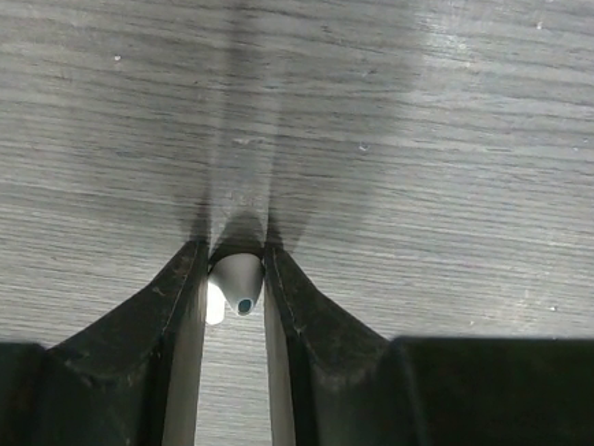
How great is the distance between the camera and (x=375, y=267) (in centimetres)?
15.5

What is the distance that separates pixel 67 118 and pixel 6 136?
0.66 inches

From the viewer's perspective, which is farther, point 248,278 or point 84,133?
point 248,278

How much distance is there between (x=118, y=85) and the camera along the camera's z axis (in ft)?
0.363

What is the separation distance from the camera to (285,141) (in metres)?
0.123

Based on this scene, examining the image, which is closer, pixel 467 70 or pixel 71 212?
pixel 467 70

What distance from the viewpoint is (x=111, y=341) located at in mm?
78

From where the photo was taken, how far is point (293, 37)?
106mm

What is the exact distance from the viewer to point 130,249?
0.146 m

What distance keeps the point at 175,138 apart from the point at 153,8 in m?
0.031

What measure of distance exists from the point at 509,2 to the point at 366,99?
1.28 inches

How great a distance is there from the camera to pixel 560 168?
133 mm

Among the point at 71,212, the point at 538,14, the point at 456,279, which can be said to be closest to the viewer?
the point at 538,14

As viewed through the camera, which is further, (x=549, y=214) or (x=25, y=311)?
(x=25, y=311)

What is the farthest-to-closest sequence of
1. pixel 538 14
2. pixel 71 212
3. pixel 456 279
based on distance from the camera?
pixel 456 279 → pixel 71 212 → pixel 538 14

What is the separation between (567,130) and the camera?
125 millimetres

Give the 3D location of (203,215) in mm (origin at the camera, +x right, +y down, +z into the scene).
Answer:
(-25, -2, 138)

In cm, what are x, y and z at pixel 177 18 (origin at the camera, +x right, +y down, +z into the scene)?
(-2.3, -4.0, 10.1)

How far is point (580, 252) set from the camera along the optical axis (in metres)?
0.154

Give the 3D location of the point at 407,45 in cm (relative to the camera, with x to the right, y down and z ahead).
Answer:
(2.2, -3.6, 10.8)

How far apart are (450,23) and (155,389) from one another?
0.283ft

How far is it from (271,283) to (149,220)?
1.72 inches

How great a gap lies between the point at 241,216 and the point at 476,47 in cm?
6.8
